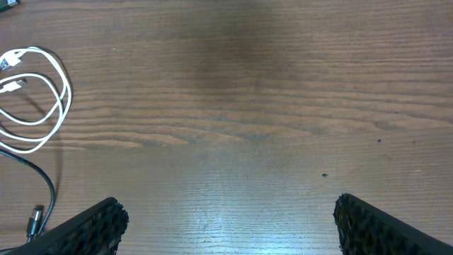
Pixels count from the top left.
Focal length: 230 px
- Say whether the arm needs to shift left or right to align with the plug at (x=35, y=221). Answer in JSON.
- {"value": "left"}
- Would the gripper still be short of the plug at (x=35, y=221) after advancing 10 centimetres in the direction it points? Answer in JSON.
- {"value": true}
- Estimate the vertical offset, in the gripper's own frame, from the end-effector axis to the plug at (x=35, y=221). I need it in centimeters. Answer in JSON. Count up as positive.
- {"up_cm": -16.7}
